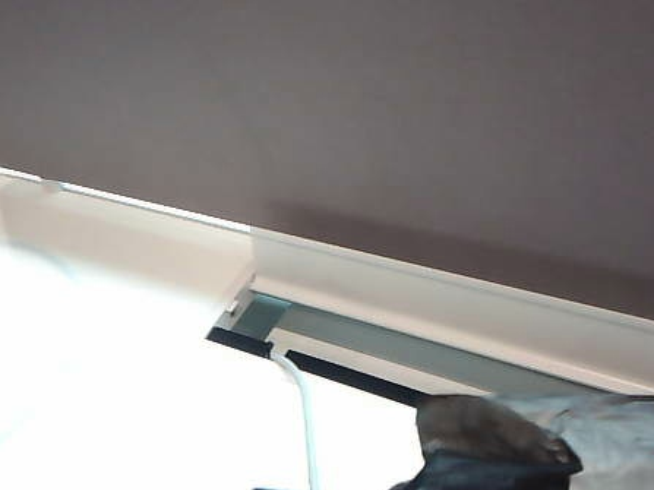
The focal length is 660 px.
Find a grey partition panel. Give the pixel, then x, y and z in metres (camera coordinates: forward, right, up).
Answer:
[360, 81], at (0.506, 0.025, 0.124)

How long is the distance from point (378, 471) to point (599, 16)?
33.4cm

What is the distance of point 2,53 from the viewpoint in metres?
0.675

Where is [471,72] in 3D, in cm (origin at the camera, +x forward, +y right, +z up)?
(46.1, 10.0, 11.9)

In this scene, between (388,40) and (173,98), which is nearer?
(388,40)

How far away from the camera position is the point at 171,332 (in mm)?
612

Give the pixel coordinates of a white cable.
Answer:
[307,417]

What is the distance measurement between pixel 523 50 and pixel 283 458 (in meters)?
0.334

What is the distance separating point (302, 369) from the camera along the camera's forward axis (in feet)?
1.839

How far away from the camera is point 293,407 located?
1.746ft

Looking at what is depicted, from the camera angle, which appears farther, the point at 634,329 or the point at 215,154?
the point at 215,154

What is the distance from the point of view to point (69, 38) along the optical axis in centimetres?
61.5

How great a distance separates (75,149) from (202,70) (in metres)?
0.240

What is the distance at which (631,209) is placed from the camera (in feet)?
1.569

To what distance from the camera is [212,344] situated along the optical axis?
0.594 metres

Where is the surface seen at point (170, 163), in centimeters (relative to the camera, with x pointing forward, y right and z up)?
(67.5, -15.9, 8.3)

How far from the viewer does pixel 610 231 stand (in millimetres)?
499

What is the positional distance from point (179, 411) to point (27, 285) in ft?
0.839
